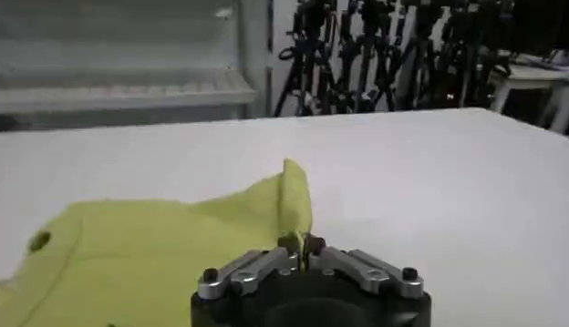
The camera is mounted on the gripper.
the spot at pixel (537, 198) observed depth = 38.2 cm
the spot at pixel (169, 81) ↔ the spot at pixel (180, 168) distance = 80.0 cm
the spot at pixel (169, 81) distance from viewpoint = 109.2 cm
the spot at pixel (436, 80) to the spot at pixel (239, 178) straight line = 125.3 cm
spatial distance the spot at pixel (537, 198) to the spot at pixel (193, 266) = 42.3 cm
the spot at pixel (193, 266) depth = 25.6 cm
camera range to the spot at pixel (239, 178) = 39.2 cm
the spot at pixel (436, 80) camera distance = 133.4 cm
